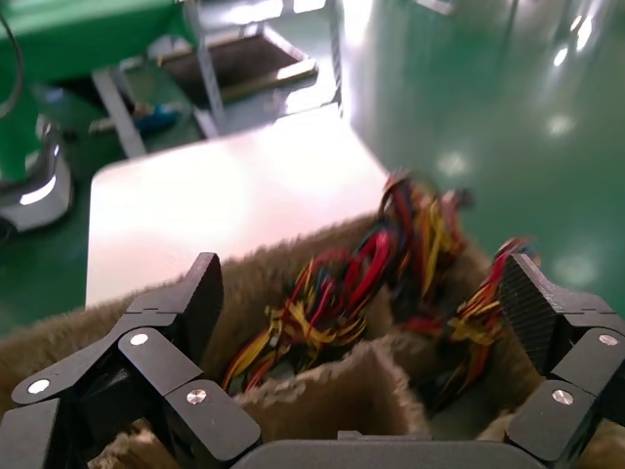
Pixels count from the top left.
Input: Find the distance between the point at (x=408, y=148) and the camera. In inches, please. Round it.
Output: 86 inches
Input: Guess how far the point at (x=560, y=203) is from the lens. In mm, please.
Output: 1789 millimetres
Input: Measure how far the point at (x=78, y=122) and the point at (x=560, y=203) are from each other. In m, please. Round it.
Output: 2.50 metres
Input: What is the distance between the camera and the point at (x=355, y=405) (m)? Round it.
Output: 0.34 metres
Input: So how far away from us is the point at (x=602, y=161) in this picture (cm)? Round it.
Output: 197 centimetres
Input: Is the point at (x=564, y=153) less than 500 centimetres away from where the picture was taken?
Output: Yes
